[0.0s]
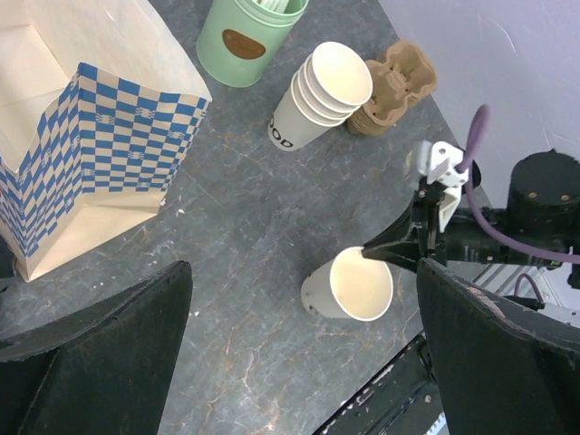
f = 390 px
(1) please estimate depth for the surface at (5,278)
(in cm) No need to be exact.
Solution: 35 centimetres.
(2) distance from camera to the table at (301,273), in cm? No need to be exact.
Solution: 55 centimetres.
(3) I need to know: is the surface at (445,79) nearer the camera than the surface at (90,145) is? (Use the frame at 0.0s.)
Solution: No.
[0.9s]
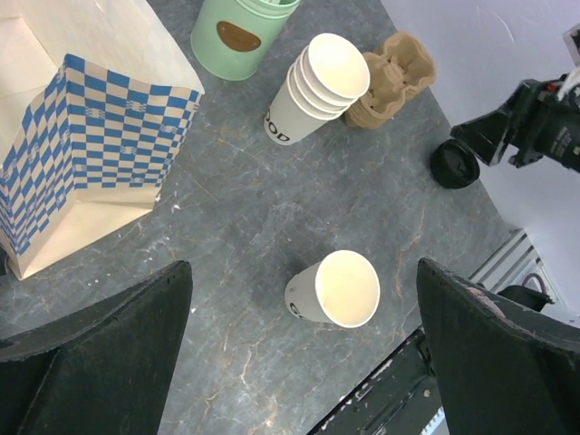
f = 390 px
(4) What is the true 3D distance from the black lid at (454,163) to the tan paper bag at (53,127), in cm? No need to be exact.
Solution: 67 centimetres.
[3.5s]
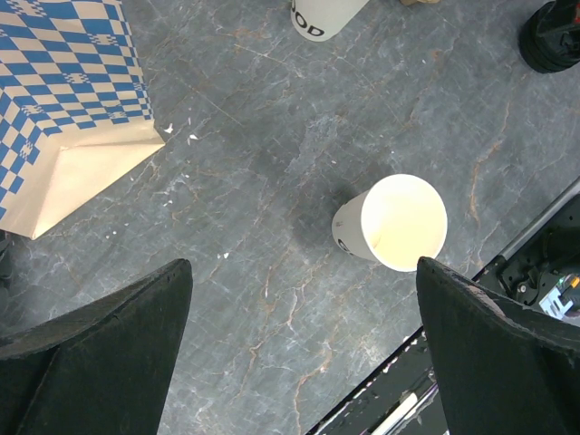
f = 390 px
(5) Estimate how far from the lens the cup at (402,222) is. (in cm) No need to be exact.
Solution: 41 centimetres.
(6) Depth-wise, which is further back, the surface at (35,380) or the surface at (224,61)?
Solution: The surface at (224,61).
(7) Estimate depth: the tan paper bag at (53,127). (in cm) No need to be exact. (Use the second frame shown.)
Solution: 24 centimetres.
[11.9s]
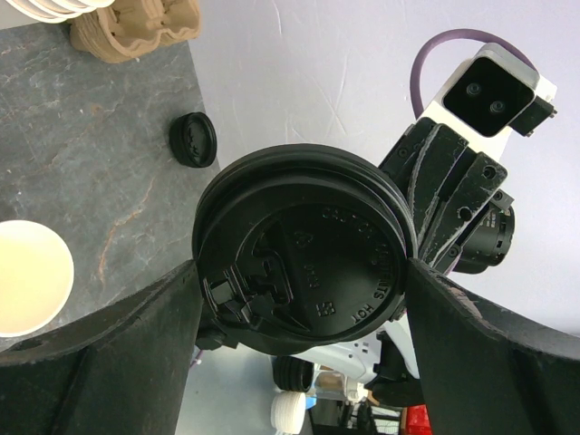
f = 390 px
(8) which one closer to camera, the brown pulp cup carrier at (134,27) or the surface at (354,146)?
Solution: The brown pulp cup carrier at (134,27).
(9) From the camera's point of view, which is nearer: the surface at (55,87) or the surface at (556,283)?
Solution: The surface at (55,87).
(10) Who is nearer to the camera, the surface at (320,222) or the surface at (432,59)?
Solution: The surface at (320,222).
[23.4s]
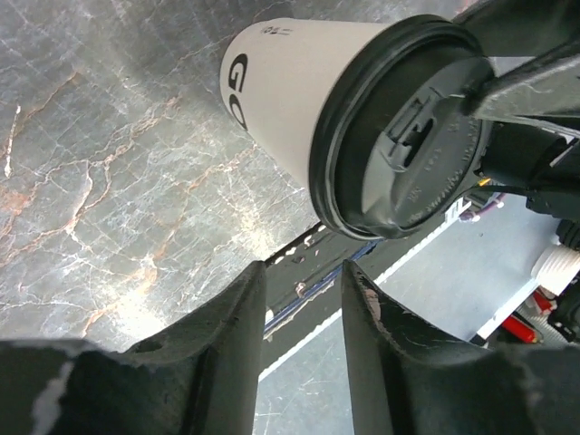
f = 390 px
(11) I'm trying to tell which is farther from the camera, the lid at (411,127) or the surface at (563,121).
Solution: The surface at (563,121).
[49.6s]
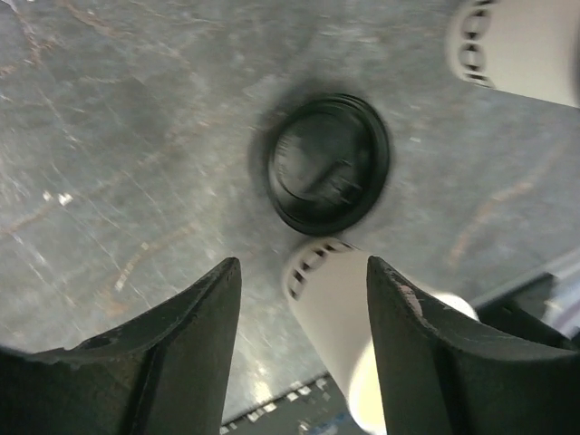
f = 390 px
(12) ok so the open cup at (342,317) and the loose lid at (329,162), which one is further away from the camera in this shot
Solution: The loose lid.
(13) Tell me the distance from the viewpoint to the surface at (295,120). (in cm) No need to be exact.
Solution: 25 centimetres.
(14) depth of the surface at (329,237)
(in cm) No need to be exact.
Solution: 29 centimetres.
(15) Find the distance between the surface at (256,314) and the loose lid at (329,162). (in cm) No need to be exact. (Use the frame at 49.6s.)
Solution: 12 centimetres.
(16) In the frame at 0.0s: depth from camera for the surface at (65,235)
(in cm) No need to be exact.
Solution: 40 centimetres.
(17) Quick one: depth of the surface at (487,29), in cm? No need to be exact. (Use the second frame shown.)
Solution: 71 centimetres.
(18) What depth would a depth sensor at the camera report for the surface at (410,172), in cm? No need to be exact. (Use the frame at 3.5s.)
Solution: 48 centimetres.
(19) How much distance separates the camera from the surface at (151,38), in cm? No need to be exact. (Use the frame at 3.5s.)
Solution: 41 centimetres.
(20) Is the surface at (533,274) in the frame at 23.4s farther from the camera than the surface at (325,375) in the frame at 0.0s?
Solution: Yes.
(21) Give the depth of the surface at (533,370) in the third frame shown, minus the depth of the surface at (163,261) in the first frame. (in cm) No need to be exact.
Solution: -41 centimetres.
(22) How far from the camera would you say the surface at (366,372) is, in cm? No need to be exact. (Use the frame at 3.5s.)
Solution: 45 centimetres.
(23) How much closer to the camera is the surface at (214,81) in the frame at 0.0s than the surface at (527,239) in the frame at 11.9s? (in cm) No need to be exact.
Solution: 12 centimetres.
